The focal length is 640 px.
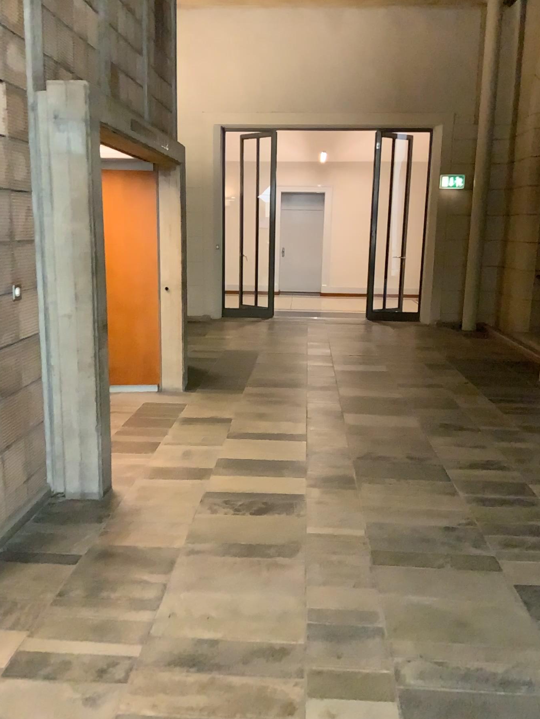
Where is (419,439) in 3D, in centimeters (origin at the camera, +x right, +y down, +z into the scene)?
(109, 59, 472)

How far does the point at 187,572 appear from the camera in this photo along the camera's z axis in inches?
114

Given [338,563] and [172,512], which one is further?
[172,512]

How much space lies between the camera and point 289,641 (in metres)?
2.43

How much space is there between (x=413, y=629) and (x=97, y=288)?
2.27 metres

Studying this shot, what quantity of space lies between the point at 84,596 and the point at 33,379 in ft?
4.22

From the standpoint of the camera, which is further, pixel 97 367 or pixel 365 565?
pixel 97 367

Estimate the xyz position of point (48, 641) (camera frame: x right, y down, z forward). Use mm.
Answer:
(-824, 1050, 2409)

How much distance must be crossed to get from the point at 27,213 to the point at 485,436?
3504 millimetres

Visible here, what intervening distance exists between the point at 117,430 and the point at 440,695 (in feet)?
10.4

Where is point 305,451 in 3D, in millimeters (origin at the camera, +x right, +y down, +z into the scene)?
(239, 632, 4421)

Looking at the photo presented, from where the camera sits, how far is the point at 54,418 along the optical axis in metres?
3.62

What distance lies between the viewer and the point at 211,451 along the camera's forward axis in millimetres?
4397

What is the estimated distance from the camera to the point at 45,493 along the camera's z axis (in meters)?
3.65

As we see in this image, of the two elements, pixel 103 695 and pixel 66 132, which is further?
pixel 66 132

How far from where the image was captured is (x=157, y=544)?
3138 mm

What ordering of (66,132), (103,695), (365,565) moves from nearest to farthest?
(103,695)
(365,565)
(66,132)

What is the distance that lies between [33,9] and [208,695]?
129 inches

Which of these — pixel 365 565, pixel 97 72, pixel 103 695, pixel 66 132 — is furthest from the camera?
pixel 97 72

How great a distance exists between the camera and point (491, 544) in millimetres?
3181

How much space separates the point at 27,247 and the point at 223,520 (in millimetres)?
1767

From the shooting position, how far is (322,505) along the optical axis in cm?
360

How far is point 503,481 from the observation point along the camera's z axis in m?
3.98
